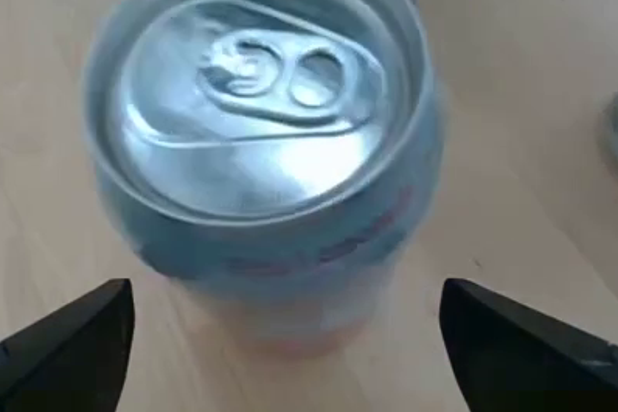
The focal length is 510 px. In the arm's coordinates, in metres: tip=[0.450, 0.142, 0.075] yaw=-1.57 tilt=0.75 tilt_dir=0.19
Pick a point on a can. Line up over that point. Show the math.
Can: at (264, 118)
Spot straight below the gripper: (309, 348)
Error right in the picture ≈ -0.002 m
Error up in the picture ≈ 0.031 m
Picture right, in the arm's axes = (cos(yaw), sin(yaw)) = (cos(-1.57), sin(-1.57)) = (0.001, -1.000)
Picture up, in the arm's axes = (-sin(yaw), cos(yaw)) = (1.000, 0.001)
Move = error right · picture right + error up · picture up = -0.002 · (0.001, -1.000) + 0.031 · (1.000, 0.001) = (0.031, 0.002) m
Goal = tip + move = (0.450, 0.142) + (0.031, 0.002) = (0.481, 0.144) m
Distance to move = √(0.031² + 0.002²) = 0.031 m
Lined up to begin with (within 0.02 m)? 0.031 ≥ 0.02, so no
